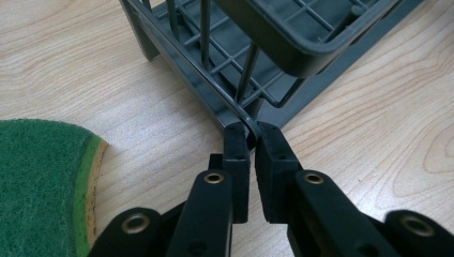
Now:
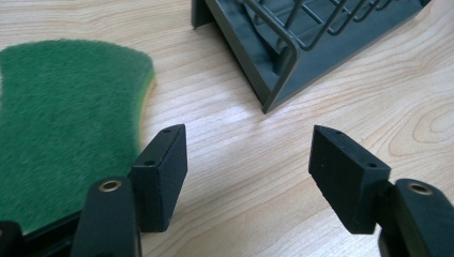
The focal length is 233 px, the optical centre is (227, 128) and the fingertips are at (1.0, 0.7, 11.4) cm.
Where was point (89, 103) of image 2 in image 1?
[8, 214]
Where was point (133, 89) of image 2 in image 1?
[64, 181]
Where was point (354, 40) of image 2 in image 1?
[351, 51]
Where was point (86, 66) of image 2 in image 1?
[2, 162]
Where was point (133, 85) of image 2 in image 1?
[64, 176]
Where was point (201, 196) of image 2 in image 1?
out of view
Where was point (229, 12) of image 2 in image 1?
[178, 53]
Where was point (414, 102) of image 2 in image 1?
[427, 118]
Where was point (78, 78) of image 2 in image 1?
out of view
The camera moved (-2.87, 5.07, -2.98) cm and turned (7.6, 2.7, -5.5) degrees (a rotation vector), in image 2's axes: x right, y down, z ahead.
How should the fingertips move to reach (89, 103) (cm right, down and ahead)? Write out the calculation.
In image 1: (8, 214)
Lens distortion: small
Corrected for the turn = (8, 214) rotated by (-7.6, -2.7, 5.5) degrees = (-37, 232)
Parallax in y = 232 - 103 = 129 px
Pixels from centre = 232 - 128 = 104 px
Depth = (focal length * move down - pixels from centre * move ahead) / parallax = (233 * 5.07 - 104 * (-2.98)) / 129 = (1181.31 - (-309.92)) / 129 = 1491.23 / 129 = 11.6 cm
Right of the camera = (x - centre x) * depth / focal length = (89 - 227) * 11.6 / 233 = -6.9 cm
Down from the camera = (y - centre y) * depth / focal length = (103 - 128) * 11.6 / 233 = -1.2 cm
From the fingertips = (right, down, depth) - fingertips = (-6.9, -1.2, 11.6) - (1.0, 0.7, 11.4) = (-7.9, -1.9, 0.2) cm
Between the fingers? no
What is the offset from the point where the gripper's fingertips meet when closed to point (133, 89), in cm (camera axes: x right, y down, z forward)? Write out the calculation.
In image 1: (64, 181)
Lens distortion: small
Corrected for the turn = (64, 181) rotated by (-7.6, -2.7, 5.5) degrees = (34, 199)
Parallax in y = 199 - 89 = 110 px
Pixels from centre = 199 - 128 = 71 px
Depth = (focal length * move down - pixels from centre * move ahead) / parallax = (233 * 5.07 - 71 * (-2.98)) / 110 = (1181.31 - (-211.58)) / 110 = 1392.89 / 110 = 12.7 cm
Right of the camera = (x - centre x) * depth / focal length = (133 - 227) * 12.7 / 233 = -5.1 cm
Down from the camera = (y - centre y) * depth / focal length = (89 - 128) * 12.7 / 233 = -2.1 cm
From the fingertips = (right, down, depth) - fingertips = (-5.1, -2.1, 12.7) - (1.0, 0.7, 11.4) = (-6.1, -2.8, 1.3) cm
Between the fingers? no
